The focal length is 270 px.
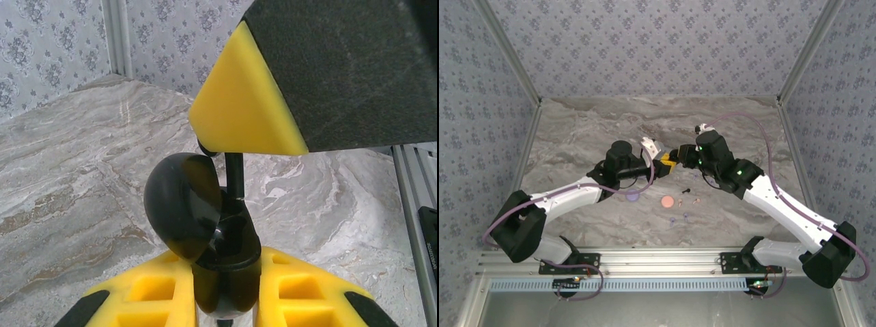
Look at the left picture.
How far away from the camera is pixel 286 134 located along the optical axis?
0.219 ft

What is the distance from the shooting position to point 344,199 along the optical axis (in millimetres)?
438

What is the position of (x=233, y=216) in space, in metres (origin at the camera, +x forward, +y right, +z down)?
(0.085, 0.004, 0.017)

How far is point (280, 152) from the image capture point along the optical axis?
71 mm

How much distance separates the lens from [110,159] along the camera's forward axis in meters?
0.444

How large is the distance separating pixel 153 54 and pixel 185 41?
0.108 metres

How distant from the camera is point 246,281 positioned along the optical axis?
0.069 metres

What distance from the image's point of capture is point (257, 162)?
485 millimetres

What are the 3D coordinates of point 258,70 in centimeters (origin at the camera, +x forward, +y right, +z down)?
(6.3, 0.9, -2.2)

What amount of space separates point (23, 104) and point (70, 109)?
0.302 feet

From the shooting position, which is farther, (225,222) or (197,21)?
(197,21)

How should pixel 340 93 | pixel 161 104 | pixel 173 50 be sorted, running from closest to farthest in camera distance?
pixel 340 93 → pixel 161 104 → pixel 173 50

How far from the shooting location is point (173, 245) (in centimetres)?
6.7

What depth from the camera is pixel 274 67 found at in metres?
0.062

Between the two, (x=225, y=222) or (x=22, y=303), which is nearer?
(x=225, y=222)

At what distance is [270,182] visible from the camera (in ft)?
1.472

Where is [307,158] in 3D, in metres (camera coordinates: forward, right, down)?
(0.513, 0.163, -0.011)

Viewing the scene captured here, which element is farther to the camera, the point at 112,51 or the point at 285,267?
the point at 112,51

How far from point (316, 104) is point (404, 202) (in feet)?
1.617

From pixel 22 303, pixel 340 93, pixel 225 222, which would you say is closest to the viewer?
pixel 340 93

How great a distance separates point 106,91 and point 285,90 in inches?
25.52

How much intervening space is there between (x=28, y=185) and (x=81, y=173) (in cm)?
7.0

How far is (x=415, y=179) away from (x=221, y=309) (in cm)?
56.8
